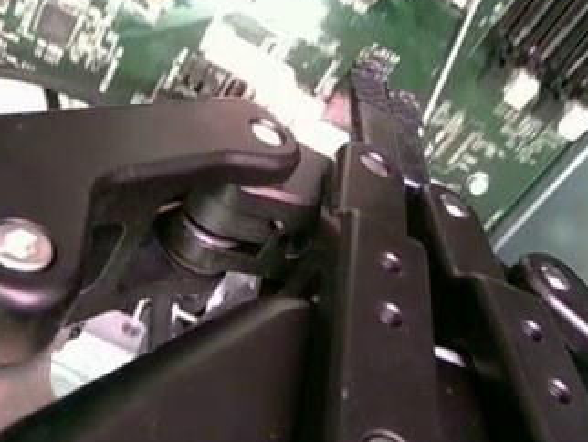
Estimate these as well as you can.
> Tell me the distance from the viewpoint to the surface at (406,400).
A: 3.4 cm
B: 15.8 cm
C: 1.6 cm
D: 7.3 cm
D
> What's the distance to the surface at (59,41) from the camera position?
A: 22.9 cm
B: 14.9 cm
A
> is the surface at (176,437) further away than 5 cm from cam
A: No
B: Yes
B
> What's the distance to the surface at (567,170) from the camera position?
A: 12.1 cm
B: 6.3 cm
C: 23.5 cm
D: 45.6 cm
C
> Which is at less depth: the surface at (157,53) or the surface at (587,322)?
A: the surface at (157,53)
B: the surface at (587,322)
B
> How much distance lies between the surface at (567,170) and the surface at (406,400), point to point?
A: 18.4 cm
B: 32.6 cm
A
> What's the range from the camera to the surface at (320,366)?
A: 3.8 cm
B: 7.7 cm
B
